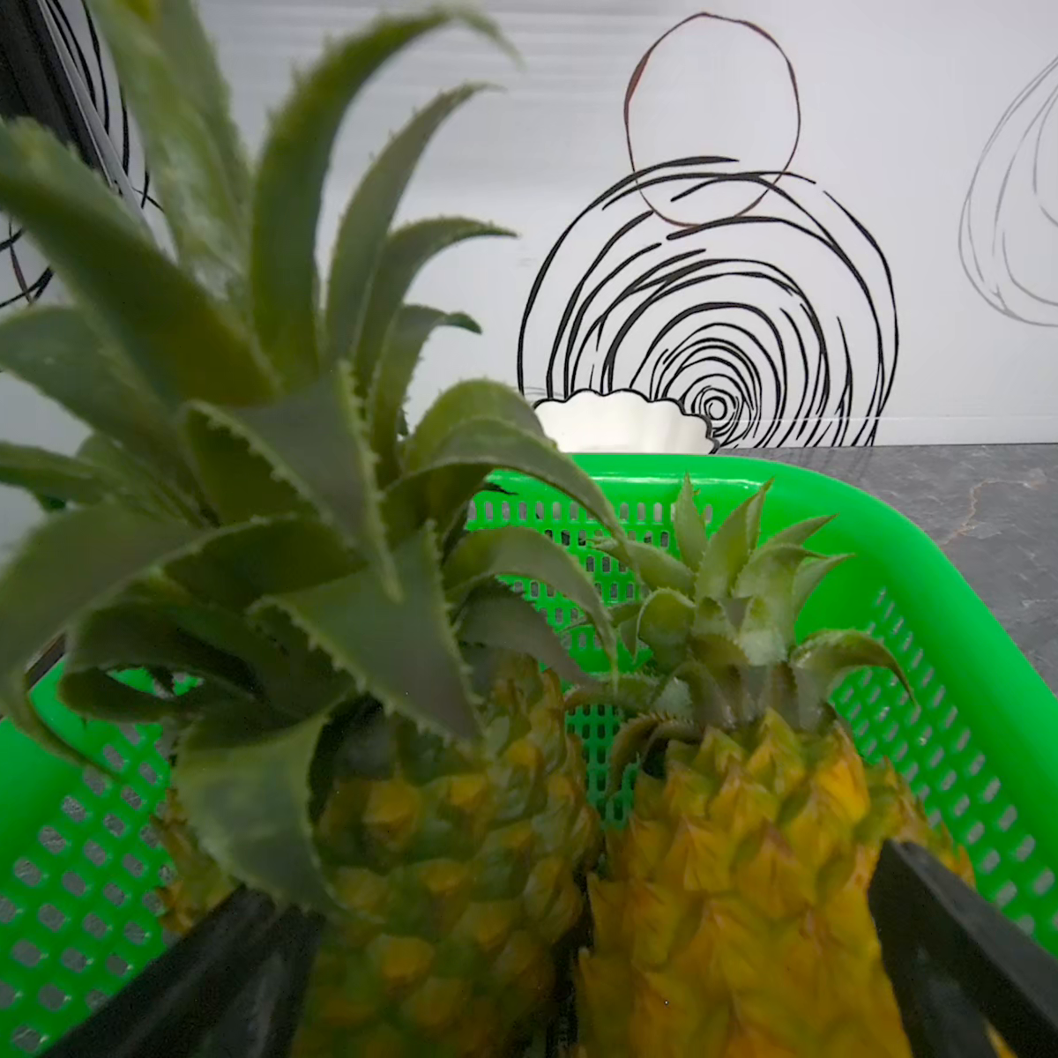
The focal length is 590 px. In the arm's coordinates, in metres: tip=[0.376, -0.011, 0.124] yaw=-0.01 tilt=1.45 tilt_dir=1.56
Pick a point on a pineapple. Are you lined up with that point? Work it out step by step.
Pineapple: pixel (733, 960)
Going straight down, the gripper lands at: (592, 986)
Error right in the picture ≈ 0.025 m
Error up in the picture ≈ -0.003 m
Picture right, in the arm's axes = (cos(yaw), sin(yaw)) = (cos(-0.01), sin(-0.01)) = (1.000, -0.010)
Picture up, in the arm's axes = (-sin(yaw), cos(yaw)) = (0.010, 1.000)
Move = error right × picture right + error up × picture up = 0.025 × (1.000, -0.010) + (-0.003) × (0.010, 1.000) = (0.025, -0.003) m
Goal = tip + move = (0.376, -0.011) + (0.025, -0.003) = (0.401, -0.014) m
Distance to move = √(0.025² + (-0.003)²) = 0.025 m
Lined up (within 0.02 m)? 0.025 ≥ 0.02, so no
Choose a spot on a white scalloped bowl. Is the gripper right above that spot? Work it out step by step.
White scalloped bowl: pixel (614, 420)
Going straight down, the gripper lands at: (592, 986)
Error right in the picture ≈ 0.017 m
Error up in the picture ≈ 0.367 m
Picture right, in the arm's axes = (cos(yaw), sin(yaw)) = (cos(-0.01), sin(-0.01)) = (1.000, -0.010)
Picture up, in the arm's axes = (-sin(yaw), cos(yaw)) = (0.010, 1.000)
Move = error right × picture right + error up × picture up = 0.017 × (1.000, -0.010) + 0.367 × (0.010, 1.000) = (0.021, 0.367) m
Goal = tip + move = (0.376, -0.011) + (0.021, 0.367) = (0.397, 0.356) m
Distance to move = √(0.021² + 0.367²) = 0.368 m
Lined up (within 0.02 m)? 0.368 ≥ 0.02, so no
